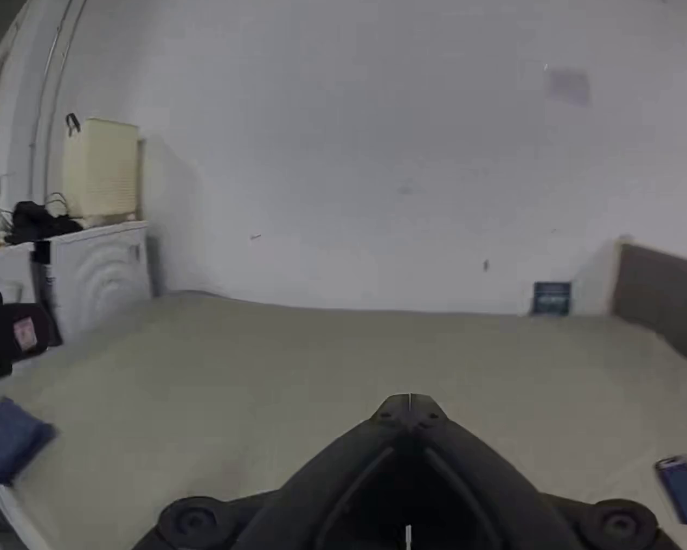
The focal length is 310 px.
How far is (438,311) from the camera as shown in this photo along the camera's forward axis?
1.208m

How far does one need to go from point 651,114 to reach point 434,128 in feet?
3.523

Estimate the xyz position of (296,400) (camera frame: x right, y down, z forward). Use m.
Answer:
(-0.108, 0.266, 0.629)

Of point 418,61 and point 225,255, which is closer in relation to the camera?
point 418,61

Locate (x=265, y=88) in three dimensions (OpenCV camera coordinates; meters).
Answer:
(-0.378, -0.795, 1.174)

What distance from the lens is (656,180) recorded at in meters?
0.830

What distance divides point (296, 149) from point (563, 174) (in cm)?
110.0

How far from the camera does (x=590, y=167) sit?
0.923 m

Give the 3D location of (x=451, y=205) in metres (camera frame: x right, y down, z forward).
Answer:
(0.410, -0.269, 1.107)

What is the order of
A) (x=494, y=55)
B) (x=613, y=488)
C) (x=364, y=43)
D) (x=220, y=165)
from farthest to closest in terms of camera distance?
(x=220, y=165) > (x=364, y=43) > (x=494, y=55) > (x=613, y=488)

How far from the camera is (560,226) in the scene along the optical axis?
1.014 m

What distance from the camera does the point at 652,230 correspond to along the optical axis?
0.887 metres

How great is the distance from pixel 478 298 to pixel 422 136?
2.255 feet

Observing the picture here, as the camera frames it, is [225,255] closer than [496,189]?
No

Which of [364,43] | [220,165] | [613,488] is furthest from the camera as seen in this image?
[220,165]

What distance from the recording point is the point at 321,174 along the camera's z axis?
1.200 metres

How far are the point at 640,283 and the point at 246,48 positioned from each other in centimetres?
193.4

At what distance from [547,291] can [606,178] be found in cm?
56.6

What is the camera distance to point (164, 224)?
1448 mm

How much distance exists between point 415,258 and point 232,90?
112.6 centimetres

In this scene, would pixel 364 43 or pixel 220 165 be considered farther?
pixel 220 165

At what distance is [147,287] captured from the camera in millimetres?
1378

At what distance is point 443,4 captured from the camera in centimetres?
91.1
